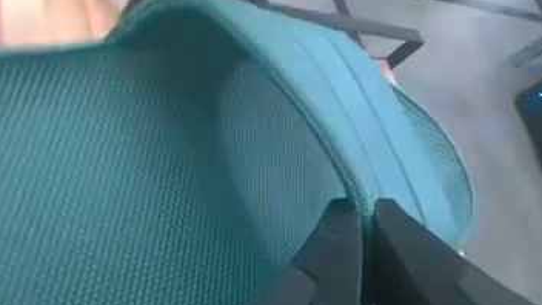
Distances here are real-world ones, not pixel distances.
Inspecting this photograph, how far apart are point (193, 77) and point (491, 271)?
2.05m

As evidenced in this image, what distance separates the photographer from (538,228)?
7.349 feet

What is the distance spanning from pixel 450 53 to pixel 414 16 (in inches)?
10.46

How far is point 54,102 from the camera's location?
140 mm

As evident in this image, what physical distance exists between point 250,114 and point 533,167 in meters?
2.66

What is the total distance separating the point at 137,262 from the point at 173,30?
0.215 ft

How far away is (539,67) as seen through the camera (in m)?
2.89

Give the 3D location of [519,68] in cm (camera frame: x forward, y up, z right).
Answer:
(288.1, 49.9, 147.8)

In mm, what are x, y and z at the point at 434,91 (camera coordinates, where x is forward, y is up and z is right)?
(2297, 284, 766)

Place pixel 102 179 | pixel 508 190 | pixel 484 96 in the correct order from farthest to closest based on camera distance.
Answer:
1. pixel 484 96
2. pixel 508 190
3. pixel 102 179

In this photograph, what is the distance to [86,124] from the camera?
14.3 cm

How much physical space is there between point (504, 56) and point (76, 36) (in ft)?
9.55

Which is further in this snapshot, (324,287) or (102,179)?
(102,179)

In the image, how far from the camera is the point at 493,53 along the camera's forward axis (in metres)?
2.80

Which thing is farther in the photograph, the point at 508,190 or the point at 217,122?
the point at 508,190

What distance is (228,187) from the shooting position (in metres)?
0.16

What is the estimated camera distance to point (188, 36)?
150 mm

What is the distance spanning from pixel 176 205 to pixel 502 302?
10.2 cm

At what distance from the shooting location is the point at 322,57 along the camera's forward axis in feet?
0.47

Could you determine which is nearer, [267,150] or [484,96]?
[267,150]

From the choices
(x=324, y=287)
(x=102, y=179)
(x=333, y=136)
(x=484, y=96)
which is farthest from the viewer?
(x=484, y=96)

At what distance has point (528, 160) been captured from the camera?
2.47 metres

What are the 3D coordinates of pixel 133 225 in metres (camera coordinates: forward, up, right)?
(0.141, -0.020, -0.037)
